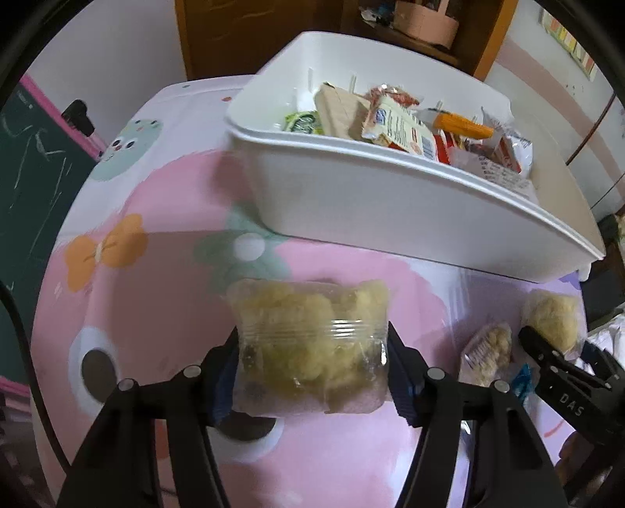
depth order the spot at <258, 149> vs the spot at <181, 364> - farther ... the spot at <181, 364>
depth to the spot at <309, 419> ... 4.5 inches
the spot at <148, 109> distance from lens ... 9.3 inches
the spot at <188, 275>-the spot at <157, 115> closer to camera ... the spot at <188, 275>
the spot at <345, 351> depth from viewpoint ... 3.6 inches
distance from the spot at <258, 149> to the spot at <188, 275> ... 3.9 inches
